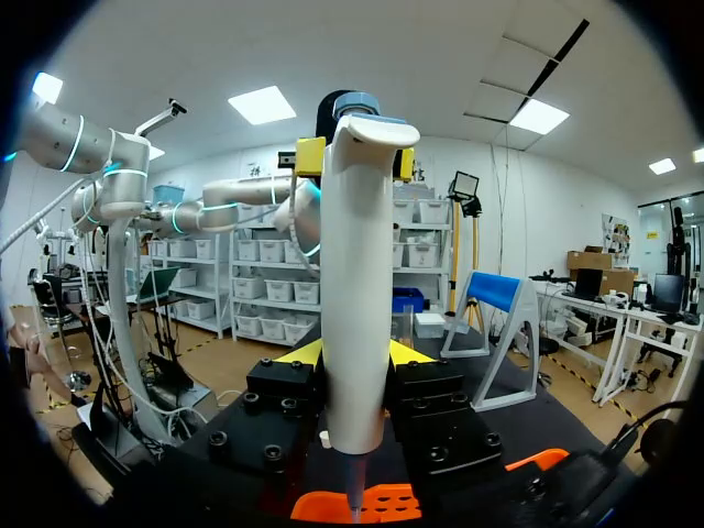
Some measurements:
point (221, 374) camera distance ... 1.58 m
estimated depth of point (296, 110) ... 2.15 m
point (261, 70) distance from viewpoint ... 1.41 m
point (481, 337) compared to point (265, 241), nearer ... point (481, 337)
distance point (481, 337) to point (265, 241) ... 2.18 m
